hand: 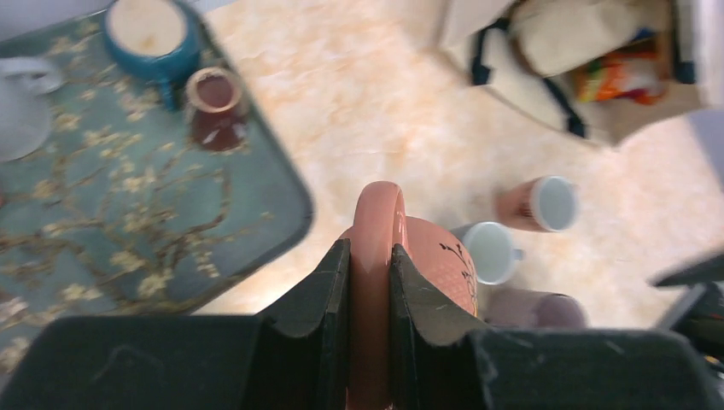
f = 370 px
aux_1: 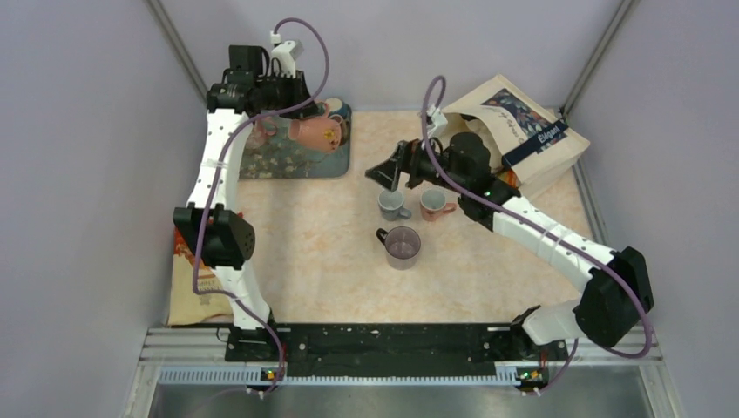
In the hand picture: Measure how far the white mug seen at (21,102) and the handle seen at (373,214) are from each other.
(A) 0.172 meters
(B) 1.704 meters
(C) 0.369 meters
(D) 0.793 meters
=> (C)
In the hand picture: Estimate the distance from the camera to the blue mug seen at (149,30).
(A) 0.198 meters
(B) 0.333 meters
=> (B)
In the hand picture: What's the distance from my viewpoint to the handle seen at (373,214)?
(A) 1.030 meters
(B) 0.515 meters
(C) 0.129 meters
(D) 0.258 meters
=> (C)
